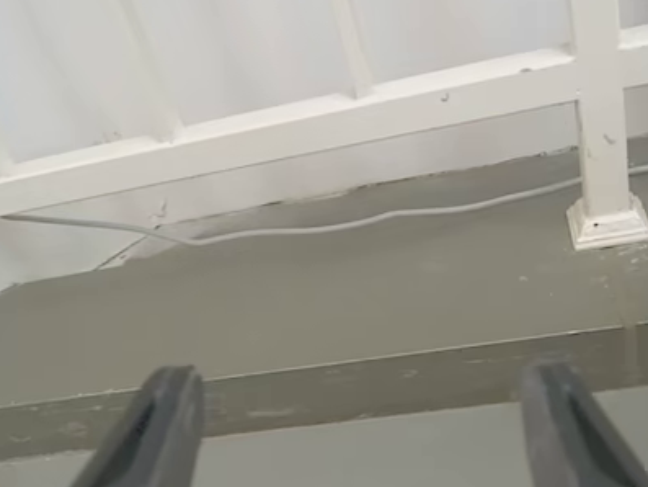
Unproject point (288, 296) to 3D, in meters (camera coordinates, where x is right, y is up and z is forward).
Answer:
(-0.037, -0.057, 0.840)

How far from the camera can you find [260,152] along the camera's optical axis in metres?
0.763

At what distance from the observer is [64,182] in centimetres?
81.6

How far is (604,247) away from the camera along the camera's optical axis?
76.1 centimetres

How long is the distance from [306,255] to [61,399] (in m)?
0.302

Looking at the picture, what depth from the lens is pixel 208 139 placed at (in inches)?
30.15

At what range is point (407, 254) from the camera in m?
0.848

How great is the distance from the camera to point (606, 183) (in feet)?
2.443

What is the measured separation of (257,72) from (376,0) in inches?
6.63

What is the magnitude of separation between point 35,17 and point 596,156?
26.74 inches

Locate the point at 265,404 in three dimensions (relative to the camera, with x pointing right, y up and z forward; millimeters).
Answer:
(-56, -155, 760)

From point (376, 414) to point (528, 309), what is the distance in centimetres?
17.1

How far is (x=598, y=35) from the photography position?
26.59 inches

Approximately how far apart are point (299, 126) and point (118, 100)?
38.2 cm

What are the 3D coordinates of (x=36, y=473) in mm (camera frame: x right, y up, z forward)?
(-301, -241, 822)

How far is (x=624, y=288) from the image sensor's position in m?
0.702

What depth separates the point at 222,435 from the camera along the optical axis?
0.784 m
